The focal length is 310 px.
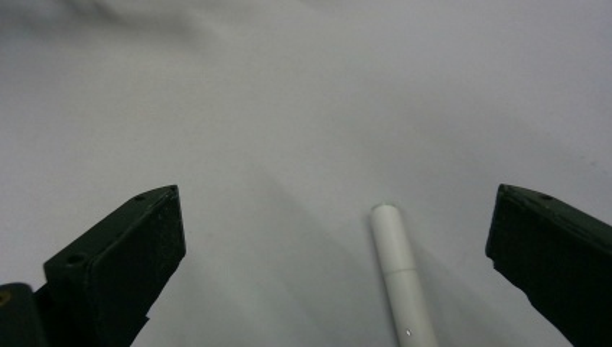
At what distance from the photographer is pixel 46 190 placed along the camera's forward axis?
0.148 metres

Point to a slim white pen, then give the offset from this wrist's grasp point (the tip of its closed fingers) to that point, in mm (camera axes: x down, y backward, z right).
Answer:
(400, 279), offset (32, -1, 26)

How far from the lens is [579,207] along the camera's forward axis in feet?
0.447

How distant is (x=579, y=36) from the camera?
0.185 metres

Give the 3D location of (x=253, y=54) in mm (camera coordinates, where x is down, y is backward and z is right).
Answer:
(-71, -187, -31)

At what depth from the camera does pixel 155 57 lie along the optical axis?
0.619ft

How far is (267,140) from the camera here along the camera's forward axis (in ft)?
0.516

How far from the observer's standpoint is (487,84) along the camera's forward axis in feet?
0.560

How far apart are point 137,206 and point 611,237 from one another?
101mm

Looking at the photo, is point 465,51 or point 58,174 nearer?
point 58,174

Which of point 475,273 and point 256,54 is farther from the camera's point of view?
point 256,54

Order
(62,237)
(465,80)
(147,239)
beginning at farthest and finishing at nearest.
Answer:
1. (465,80)
2. (62,237)
3. (147,239)

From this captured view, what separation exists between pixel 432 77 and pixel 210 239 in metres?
0.144

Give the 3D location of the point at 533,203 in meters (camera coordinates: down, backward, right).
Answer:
(0.007, -0.073, 0.053)

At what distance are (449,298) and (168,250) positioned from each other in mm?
103

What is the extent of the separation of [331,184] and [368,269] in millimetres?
41

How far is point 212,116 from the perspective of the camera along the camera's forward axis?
165mm

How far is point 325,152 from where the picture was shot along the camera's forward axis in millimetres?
153
